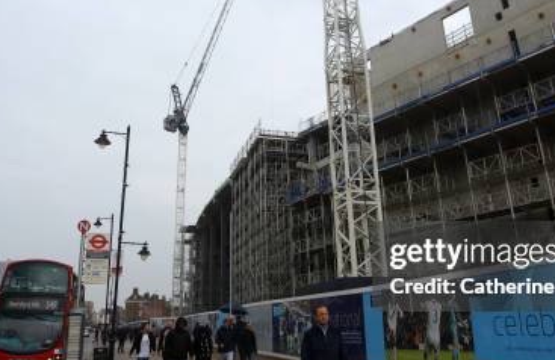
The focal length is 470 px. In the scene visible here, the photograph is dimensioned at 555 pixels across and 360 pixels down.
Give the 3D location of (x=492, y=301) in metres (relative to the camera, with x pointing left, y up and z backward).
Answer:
(-4.22, -2.38, -9.17)

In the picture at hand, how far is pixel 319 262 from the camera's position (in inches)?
1393

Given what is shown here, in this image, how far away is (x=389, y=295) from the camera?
40.6ft

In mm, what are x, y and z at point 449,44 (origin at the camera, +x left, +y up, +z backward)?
(-10508, 8240, -28049)

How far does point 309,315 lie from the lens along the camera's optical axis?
1660cm

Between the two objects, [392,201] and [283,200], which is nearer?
[392,201]

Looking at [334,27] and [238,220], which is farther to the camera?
[238,220]

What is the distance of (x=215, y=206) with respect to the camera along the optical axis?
2633 inches

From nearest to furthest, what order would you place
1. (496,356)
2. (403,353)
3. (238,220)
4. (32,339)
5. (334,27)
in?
(496,356), (403,353), (32,339), (334,27), (238,220)

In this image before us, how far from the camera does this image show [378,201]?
26.4 meters

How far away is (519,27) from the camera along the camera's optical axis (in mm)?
24306

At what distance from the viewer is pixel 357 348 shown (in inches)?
536

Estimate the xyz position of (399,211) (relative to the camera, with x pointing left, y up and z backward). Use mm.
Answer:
(-7338, -1838, -27911)

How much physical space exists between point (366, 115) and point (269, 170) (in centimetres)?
1514

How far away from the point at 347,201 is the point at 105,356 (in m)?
15.7

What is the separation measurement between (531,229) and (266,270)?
2340cm

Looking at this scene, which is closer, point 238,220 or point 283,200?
point 283,200

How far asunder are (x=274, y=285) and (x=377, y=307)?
2865cm

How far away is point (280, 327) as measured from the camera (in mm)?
19955

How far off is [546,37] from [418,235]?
12.0m

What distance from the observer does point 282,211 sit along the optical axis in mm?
41137

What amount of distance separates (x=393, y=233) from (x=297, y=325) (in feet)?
37.5

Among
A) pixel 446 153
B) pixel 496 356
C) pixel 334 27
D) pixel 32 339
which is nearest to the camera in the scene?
pixel 496 356
